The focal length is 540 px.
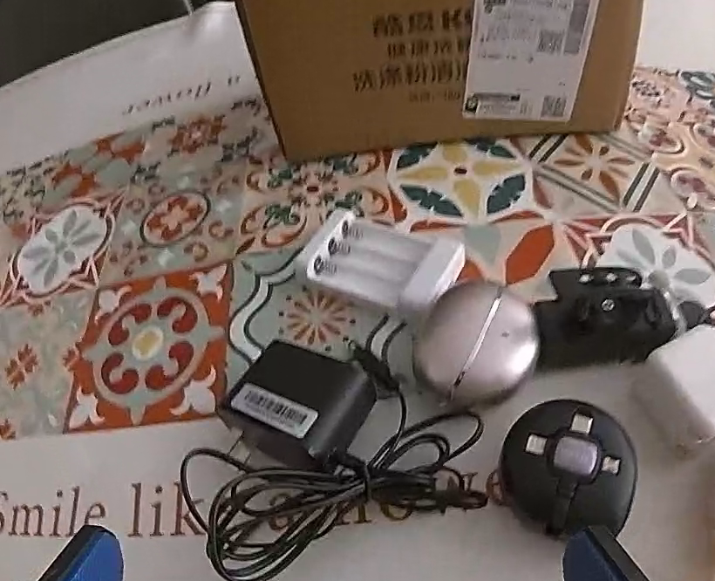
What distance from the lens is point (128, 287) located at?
0.306 meters

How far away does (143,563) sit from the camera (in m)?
0.197

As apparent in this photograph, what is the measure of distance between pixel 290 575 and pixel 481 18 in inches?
11.73

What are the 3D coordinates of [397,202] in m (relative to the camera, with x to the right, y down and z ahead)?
(0.024, -0.053, 0.319)

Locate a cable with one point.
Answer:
(331, 492)

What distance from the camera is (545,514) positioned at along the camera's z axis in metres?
0.172

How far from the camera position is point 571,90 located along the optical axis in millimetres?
311

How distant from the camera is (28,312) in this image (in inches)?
12.22

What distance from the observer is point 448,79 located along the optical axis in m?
0.308

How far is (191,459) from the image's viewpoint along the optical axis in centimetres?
22.8

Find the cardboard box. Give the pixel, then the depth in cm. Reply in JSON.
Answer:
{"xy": [349, 47], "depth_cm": 29.4}

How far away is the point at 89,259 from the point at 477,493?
0.934ft

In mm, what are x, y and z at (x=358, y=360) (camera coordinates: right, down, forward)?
(1, 32, 244)

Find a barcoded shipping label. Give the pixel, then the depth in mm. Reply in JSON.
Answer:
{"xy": [532, 30], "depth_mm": 277}

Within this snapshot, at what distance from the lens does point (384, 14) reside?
27.7 centimetres

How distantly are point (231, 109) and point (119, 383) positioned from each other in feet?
0.855

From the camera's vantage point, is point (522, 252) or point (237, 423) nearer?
point (237, 423)

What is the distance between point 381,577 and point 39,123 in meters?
0.576

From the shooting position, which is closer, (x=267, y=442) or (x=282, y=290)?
(x=267, y=442)

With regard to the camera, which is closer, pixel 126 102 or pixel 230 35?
pixel 126 102
